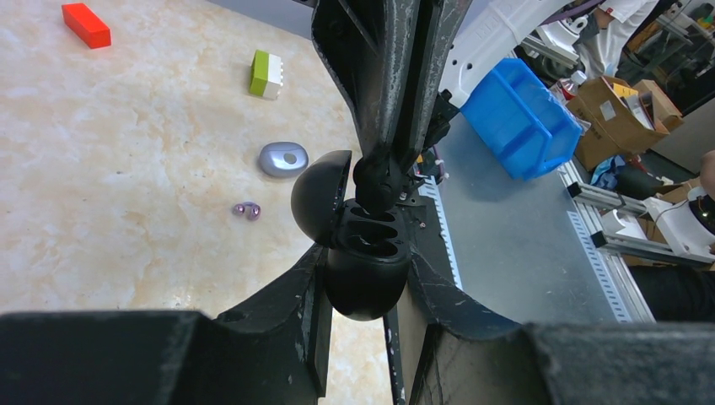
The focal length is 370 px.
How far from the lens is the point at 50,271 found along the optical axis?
0.310m

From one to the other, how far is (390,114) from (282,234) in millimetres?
343

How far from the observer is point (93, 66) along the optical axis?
1.438 feet

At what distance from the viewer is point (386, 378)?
395 millimetres

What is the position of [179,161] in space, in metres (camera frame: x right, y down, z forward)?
(-0.214, -0.048, 0.422)

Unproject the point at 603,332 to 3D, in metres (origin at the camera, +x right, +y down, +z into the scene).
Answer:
(0.022, 0.012, 0.033)

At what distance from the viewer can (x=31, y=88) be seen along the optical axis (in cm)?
38.9

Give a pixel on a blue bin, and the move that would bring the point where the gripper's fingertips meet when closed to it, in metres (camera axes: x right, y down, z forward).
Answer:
(519, 118), offset (0.292, -0.176, 0.528)

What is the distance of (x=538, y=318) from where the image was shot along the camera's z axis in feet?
1.797

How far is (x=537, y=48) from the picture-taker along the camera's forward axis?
4.107ft

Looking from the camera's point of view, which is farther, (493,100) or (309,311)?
(493,100)

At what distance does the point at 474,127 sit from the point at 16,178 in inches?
28.21

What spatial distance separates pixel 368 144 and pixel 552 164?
2.314ft

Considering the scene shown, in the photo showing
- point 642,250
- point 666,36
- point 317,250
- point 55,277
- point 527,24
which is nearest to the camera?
point 317,250

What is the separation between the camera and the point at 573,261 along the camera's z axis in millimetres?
671

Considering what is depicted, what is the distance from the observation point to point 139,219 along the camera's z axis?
366 millimetres

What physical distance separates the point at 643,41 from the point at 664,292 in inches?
182.88

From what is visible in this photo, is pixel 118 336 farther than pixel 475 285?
No

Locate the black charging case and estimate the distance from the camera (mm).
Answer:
(362, 294), 98 mm
